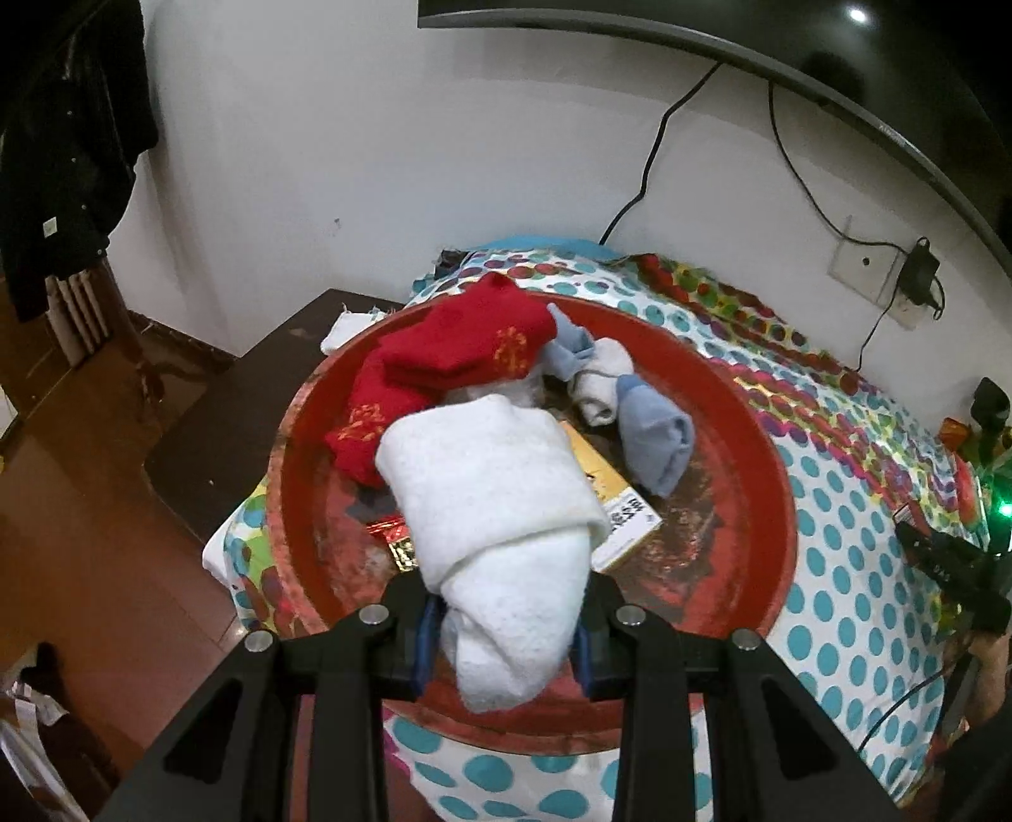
Q: Tell me if the white towel at column 497, row 501 would slide into a 0.02 meters opening without touching the sides. Reply YES or NO.
A: NO
Q: Which of the round red tray and the white towel at column 497, row 501 is at the greater distance from the camera? Answer in a sentence.
A: Looking at the round red tray and the white towel at column 497, row 501, the one further back is the round red tray.
